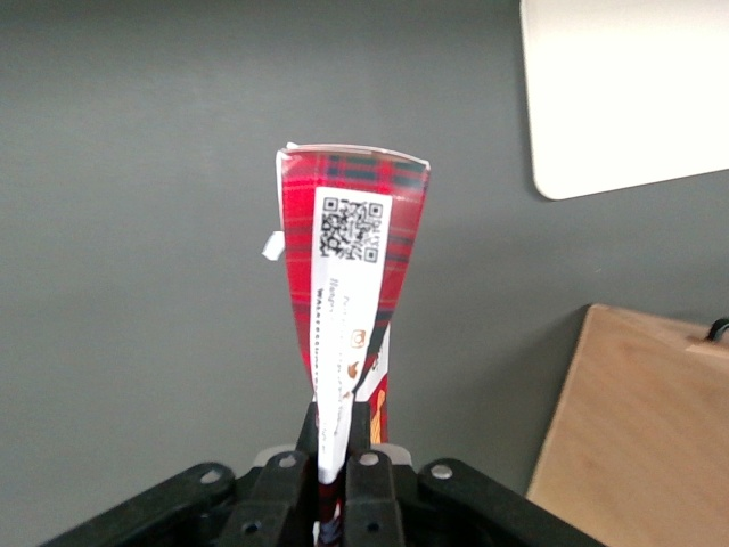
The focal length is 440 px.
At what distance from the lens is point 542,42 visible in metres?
0.535

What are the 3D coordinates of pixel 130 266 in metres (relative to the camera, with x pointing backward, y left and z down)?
(-0.566, 0.305, -0.017)

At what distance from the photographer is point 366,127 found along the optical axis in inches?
21.50

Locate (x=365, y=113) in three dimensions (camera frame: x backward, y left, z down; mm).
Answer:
(-542, 3, -204)

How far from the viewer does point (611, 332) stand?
1.845 feet

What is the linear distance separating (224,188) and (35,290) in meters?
0.279

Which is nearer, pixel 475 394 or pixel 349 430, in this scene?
pixel 349 430

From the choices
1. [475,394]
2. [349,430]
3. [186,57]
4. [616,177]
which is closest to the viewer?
[349,430]

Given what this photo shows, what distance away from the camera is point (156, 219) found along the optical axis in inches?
21.81

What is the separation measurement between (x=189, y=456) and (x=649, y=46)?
82.4 centimetres

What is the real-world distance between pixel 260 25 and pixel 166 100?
0.462 feet

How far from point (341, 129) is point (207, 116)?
0.161 metres

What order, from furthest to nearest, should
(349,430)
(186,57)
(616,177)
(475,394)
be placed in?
1. (475,394)
2. (616,177)
3. (186,57)
4. (349,430)

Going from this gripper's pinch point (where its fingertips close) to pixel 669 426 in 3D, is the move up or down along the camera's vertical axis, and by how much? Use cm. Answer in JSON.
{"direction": "down", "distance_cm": 9.6}

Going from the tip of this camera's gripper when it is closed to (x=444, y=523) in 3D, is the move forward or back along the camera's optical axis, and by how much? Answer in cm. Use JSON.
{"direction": "back", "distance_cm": 5.7}

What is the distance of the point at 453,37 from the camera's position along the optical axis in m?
0.528

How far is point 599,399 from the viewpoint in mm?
556

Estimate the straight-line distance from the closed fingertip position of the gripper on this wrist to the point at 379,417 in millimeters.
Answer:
20

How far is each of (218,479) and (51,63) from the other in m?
0.590

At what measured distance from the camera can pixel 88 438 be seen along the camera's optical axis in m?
0.621

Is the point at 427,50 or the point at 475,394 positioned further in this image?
the point at 475,394

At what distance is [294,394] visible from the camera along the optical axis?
628 millimetres

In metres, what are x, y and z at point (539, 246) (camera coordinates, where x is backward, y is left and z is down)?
(-0.602, -0.234, -0.045)

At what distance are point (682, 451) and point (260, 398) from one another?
0.499 m

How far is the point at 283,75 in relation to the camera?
524 mm

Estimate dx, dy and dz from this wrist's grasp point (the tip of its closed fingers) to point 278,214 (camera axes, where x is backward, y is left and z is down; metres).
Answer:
(-0.402, 0.102, -0.135)

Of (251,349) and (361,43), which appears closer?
(361,43)
